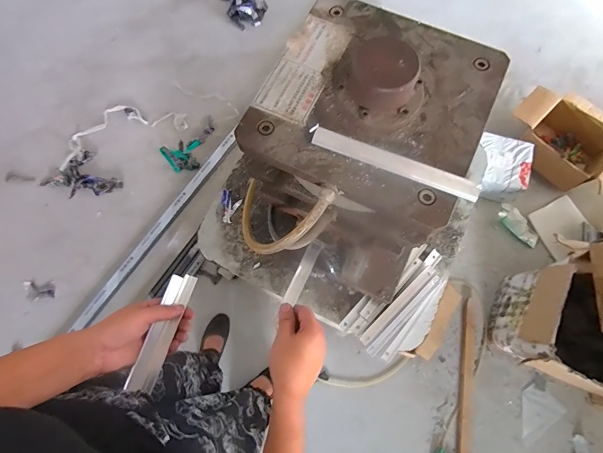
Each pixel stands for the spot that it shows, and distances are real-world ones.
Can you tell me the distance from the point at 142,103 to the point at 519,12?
2157mm

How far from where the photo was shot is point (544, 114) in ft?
4.823

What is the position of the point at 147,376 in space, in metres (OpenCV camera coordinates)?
(-0.213, 0.207, 0.472)

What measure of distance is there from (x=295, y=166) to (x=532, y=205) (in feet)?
5.198

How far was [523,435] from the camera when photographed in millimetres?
1297

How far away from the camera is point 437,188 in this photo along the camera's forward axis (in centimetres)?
31.9

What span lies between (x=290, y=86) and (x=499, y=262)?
1.456m

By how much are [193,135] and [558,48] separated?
1.993 metres

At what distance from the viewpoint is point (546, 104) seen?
147.2 cm

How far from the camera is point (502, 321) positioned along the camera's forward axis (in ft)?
4.322

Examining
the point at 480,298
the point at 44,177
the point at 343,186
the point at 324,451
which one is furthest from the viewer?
the point at 44,177

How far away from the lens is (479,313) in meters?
1.398

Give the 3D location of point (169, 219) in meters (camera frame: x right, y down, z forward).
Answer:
(-0.582, -0.029, 1.504)

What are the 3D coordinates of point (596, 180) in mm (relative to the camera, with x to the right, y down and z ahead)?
(1222, -192, 1413)

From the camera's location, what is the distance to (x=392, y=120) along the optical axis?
0.329m

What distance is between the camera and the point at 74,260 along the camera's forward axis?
1.478 meters

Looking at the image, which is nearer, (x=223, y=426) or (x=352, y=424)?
(x=223, y=426)

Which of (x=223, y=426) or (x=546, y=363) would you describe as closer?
(x=223, y=426)

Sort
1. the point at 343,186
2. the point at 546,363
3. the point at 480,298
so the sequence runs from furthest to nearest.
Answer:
the point at 480,298
the point at 546,363
the point at 343,186

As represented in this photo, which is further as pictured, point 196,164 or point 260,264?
point 196,164

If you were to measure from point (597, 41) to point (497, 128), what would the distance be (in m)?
0.837

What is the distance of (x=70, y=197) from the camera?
1.562m

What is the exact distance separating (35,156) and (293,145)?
196.4 centimetres
